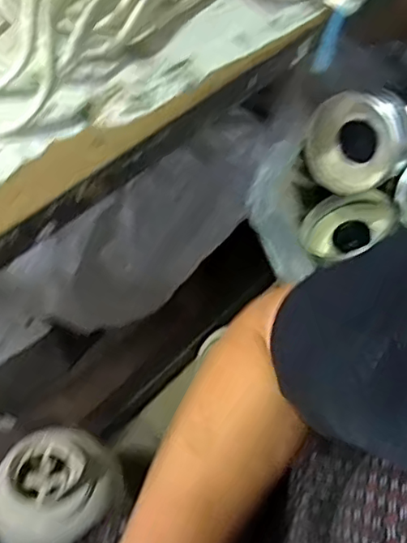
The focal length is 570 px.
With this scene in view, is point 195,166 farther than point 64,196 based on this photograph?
Yes

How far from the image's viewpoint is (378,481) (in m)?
0.302

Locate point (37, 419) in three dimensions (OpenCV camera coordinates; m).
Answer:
(-0.271, 0.244, 0.951)

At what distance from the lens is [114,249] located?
82.9cm

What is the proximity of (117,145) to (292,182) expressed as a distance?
36.6cm

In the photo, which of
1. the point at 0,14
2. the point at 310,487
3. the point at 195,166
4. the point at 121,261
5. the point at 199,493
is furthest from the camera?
the point at 195,166

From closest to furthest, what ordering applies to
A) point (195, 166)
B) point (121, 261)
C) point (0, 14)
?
point (0, 14) → point (121, 261) → point (195, 166)

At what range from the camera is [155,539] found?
0.298 meters

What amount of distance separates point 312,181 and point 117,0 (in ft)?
1.467

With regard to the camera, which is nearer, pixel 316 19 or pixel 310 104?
pixel 316 19

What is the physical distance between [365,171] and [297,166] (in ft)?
0.401

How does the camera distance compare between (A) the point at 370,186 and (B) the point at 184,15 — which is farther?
(A) the point at 370,186

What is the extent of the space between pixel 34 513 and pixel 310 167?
638 millimetres

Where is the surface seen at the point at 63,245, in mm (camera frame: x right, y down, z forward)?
(-177, -33, 744)

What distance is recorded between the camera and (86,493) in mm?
622

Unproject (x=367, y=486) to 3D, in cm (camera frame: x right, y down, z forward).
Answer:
(9.1, 11.9, 30.5)

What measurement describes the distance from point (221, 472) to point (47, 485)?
1.244ft

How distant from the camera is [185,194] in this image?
952 millimetres

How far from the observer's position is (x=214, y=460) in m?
0.325

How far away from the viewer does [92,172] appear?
0.556m

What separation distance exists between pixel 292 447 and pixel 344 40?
737mm

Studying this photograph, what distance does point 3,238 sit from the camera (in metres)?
0.512

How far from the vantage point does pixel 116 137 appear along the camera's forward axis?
0.569m
